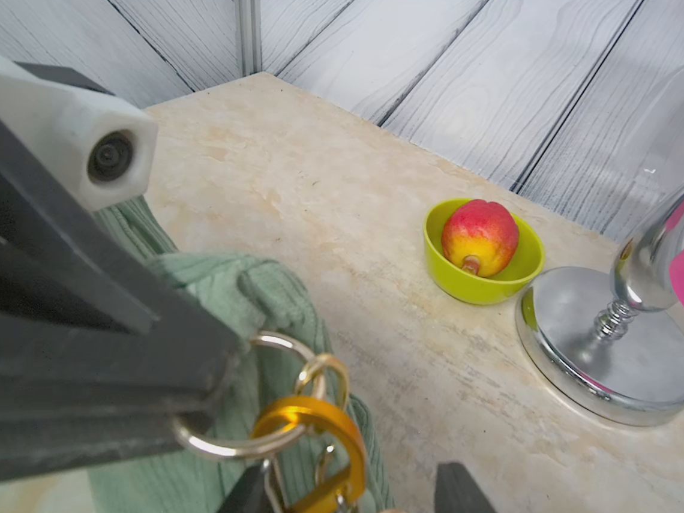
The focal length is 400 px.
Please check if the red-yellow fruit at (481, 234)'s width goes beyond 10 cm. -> No.
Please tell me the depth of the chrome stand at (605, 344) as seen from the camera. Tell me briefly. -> About 32.9 cm from the camera.
